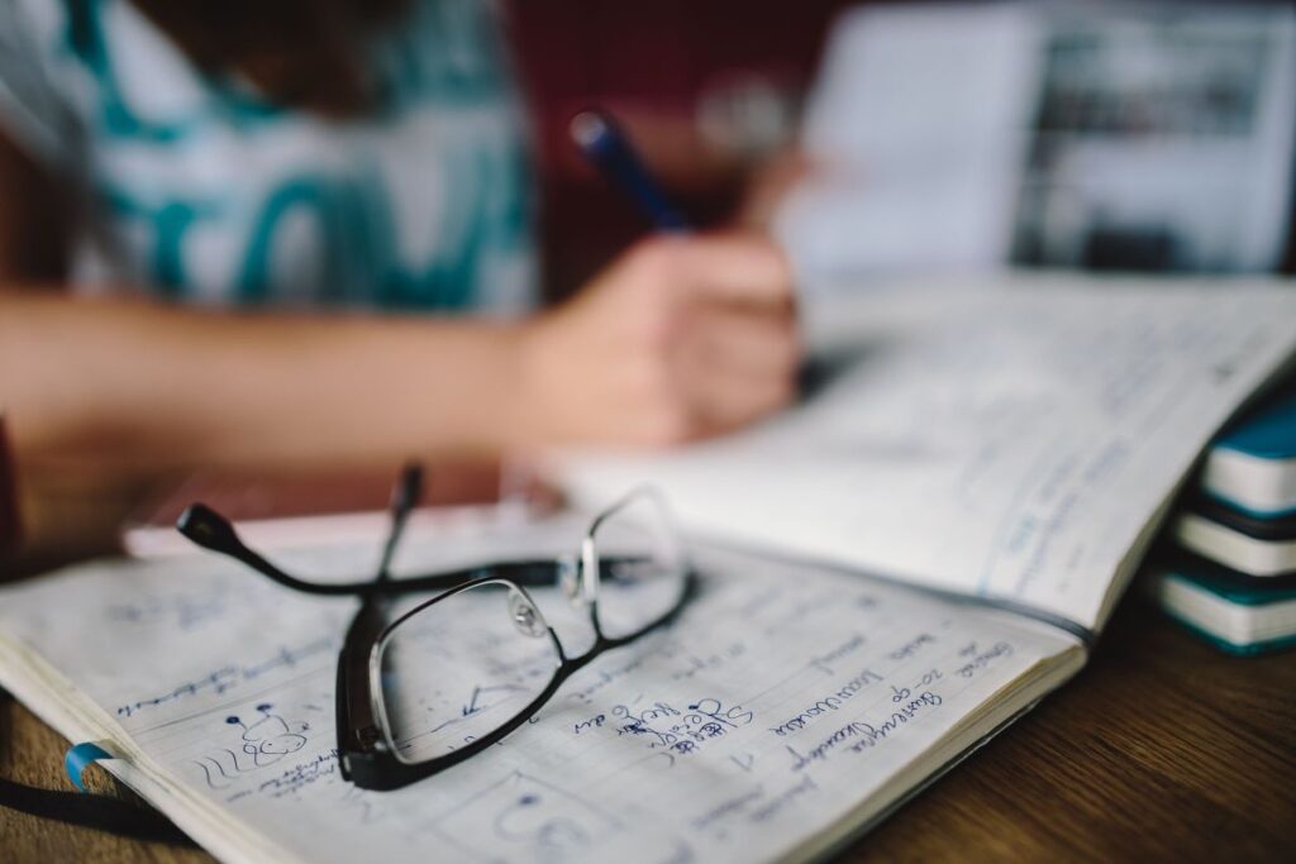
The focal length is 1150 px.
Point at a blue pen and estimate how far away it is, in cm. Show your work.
Location: (625, 167)
Edge pixels: (577, 114), (681, 230)
Apparent span = sqrt((681 - 577)^2 + (230 - 114)^2) = 156 px
Real span ≈ 6.4 cm
Distance = focal length * real span / apparent span = 1150 * 6.4 / 156 = 47.2 cm
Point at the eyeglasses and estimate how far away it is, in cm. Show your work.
Location: (476, 634)
Edge pixels: (339, 672), (694, 572)
Apparent span = sqrt((694 - 339)^2 + (672 - 572)^2) = 369 px
Real span ≈ 10.8 cm
Distance = focal length * real span / apparent span = 1150 * 10.8 / 369 = 33.7 cm
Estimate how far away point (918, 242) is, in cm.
69.8
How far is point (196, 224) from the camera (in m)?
0.621
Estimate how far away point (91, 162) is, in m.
0.591
